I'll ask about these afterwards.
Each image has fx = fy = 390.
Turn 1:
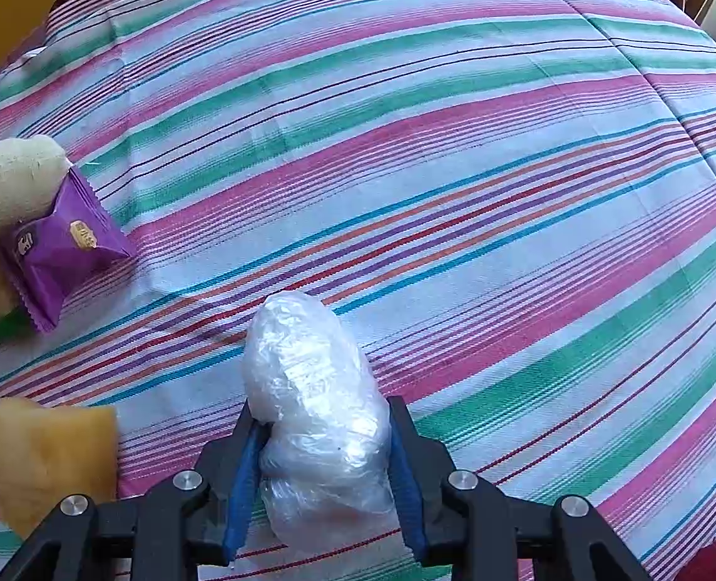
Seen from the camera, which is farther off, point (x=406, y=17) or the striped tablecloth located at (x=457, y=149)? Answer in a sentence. Comparing point (x=406, y=17) with the striped tablecloth located at (x=457, y=149), the object at greater depth is point (x=406, y=17).
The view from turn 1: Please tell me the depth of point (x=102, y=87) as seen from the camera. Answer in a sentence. Looking through the camera, point (x=102, y=87) is about 18.7 cm away.
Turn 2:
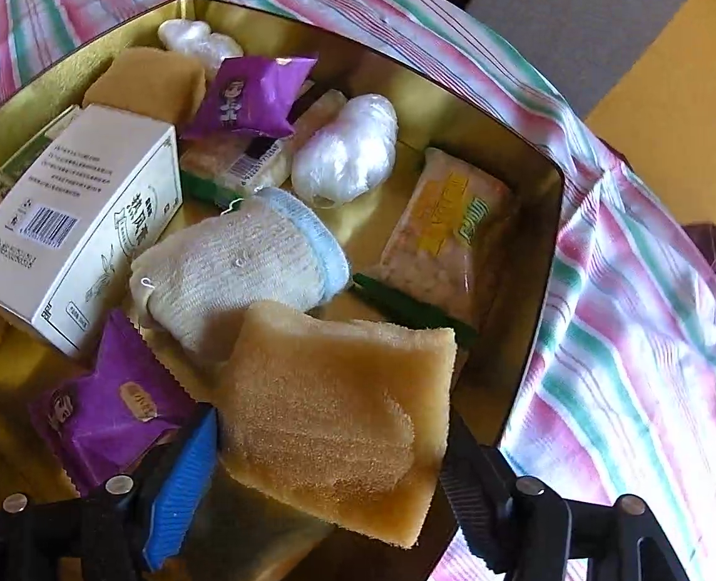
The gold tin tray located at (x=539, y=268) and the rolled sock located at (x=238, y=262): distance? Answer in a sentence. Measured point to point, the gold tin tray located at (x=539, y=268) and the rolled sock located at (x=238, y=262) are 12.4 cm apart.
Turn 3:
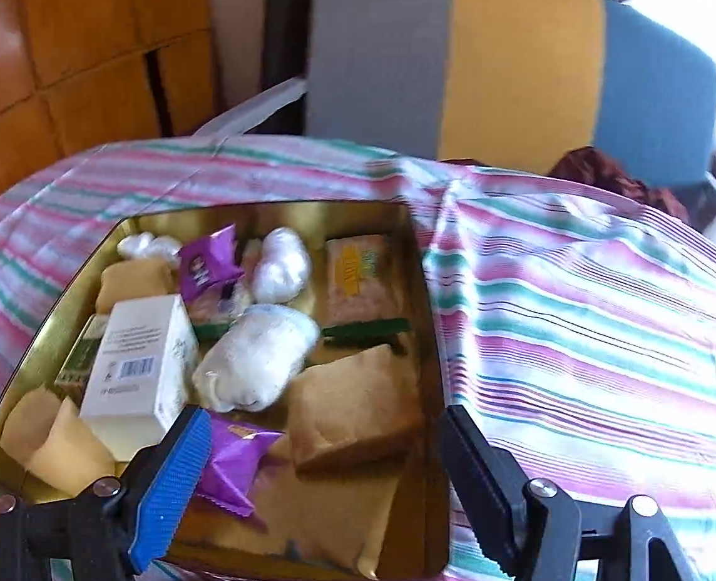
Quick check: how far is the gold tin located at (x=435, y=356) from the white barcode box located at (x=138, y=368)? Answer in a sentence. The distance from the gold tin located at (x=435, y=356) to the white barcode box located at (x=138, y=368) is 16.6 cm.
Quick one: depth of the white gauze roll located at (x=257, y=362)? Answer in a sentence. The z-distance from the camera to the white gauze roll located at (x=257, y=362) is 21.0 cm.
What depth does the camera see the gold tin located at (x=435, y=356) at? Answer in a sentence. The gold tin located at (x=435, y=356) sits 20.6 cm from the camera.
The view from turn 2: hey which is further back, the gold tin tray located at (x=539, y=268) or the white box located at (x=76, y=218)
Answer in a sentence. Given the gold tin tray located at (x=539, y=268) and the white box located at (x=76, y=218), the farther one from the lens is the gold tin tray.
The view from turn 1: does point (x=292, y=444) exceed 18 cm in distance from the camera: No
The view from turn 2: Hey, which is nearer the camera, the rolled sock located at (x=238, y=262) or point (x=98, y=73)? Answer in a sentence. Of the rolled sock located at (x=238, y=262) and point (x=98, y=73), the lower depth value goes to the rolled sock located at (x=238, y=262).
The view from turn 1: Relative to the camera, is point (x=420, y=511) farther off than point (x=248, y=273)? No
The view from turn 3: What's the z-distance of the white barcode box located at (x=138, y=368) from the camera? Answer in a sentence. The scene depth at the white barcode box located at (x=138, y=368) is 18.7 cm.
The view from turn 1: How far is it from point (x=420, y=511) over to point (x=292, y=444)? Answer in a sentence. The straight-line distance between point (x=420, y=511) and point (x=292, y=444) is 3.8 cm.
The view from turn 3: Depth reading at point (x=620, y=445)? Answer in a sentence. Seen from the camera, point (x=620, y=445) lies at a depth of 21.0 cm.
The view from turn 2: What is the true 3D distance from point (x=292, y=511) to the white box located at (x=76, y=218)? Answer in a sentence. The distance separating point (x=292, y=511) and the white box located at (x=76, y=218) is roughly 14.1 cm.
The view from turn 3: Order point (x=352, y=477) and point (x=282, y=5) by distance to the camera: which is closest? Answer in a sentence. Of point (x=352, y=477) and point (x=282, y=5), the one in front from the camera's view is point (x=352, y=477).
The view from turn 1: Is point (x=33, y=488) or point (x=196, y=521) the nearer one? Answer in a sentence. Between point (x=33, y=488) and point (x=196, y=521), the one closer to the camera is point (x=196, y=521).
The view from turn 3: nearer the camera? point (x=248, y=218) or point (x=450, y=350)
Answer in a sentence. Of point (x=450, y=350) and point (x=248, y=218), the one nearer the lens is point (x=450, y=350).
